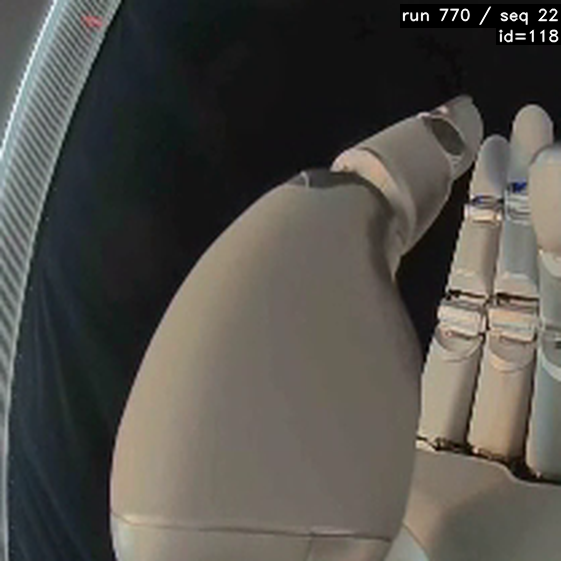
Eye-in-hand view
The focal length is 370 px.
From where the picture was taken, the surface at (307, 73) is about 28 in away.
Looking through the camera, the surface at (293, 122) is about 29 in away.
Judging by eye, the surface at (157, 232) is 37 in from the camera.
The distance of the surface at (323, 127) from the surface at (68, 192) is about 40 in.
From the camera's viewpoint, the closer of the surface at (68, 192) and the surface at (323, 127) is the surface at (323, 127).
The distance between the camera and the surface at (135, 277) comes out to 39 in.
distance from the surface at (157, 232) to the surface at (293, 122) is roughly 17 in
